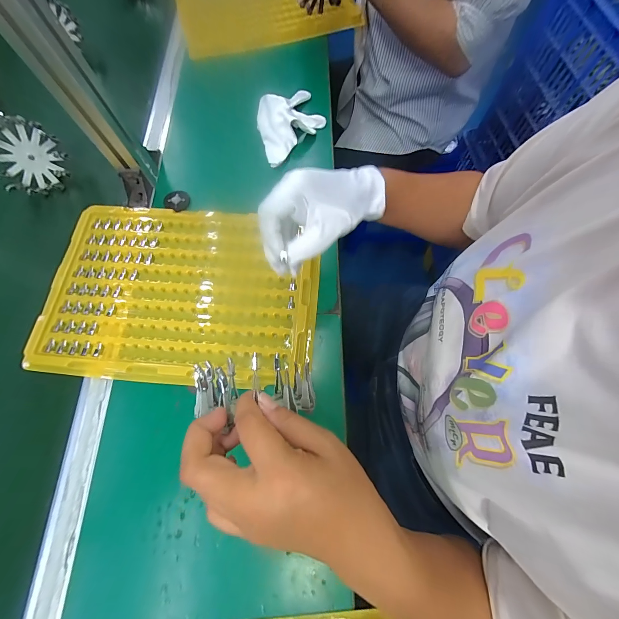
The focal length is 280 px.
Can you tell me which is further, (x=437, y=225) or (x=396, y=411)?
(x=396, y=411)

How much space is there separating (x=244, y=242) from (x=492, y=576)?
0.44 meters

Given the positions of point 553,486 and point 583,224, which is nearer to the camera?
point 553,486

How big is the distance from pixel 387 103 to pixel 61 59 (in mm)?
627

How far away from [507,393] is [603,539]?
8.7 centimetres

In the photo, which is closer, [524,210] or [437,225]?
[524,210]

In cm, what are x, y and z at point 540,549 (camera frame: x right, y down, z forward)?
(12.6, 13.1, 15.4)

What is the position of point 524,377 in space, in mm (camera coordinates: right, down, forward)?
(149, 47, 196)

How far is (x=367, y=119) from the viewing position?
748 mm

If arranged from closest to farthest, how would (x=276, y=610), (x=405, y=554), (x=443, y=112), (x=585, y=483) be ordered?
(x=585, y=483)
(x=405, y=554)
(x=276, y=610)
(x=443, y=112)

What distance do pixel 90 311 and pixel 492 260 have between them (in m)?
0.49

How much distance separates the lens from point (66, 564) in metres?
0.30

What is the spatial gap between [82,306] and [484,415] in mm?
492

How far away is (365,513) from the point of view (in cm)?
17.0

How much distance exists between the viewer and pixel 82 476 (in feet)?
1.08

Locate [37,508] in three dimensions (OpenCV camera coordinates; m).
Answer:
(-0.728, 0.533, 0.755)

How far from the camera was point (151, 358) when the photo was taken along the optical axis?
1.218 feet

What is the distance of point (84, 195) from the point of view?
515mm

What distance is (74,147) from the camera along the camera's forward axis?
468mm

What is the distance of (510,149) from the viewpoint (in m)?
0.81

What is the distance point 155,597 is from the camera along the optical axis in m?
0.29

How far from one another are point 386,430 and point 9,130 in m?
0.73

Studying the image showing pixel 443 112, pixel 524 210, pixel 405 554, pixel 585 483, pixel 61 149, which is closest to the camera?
pixel 585 483
